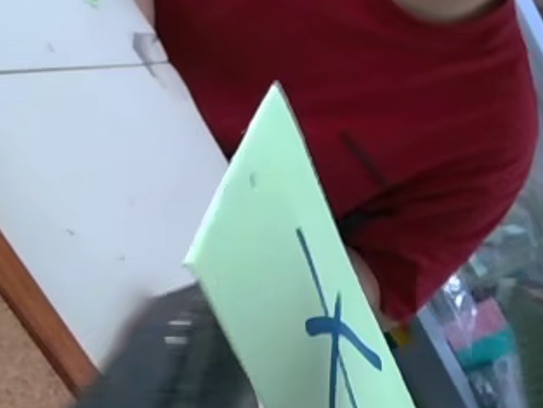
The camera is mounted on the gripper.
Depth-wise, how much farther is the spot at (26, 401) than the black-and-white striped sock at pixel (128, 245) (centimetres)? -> No black-and-white striped sock in view.
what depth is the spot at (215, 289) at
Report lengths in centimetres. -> 7.6
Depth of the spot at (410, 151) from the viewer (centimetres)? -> 75.1
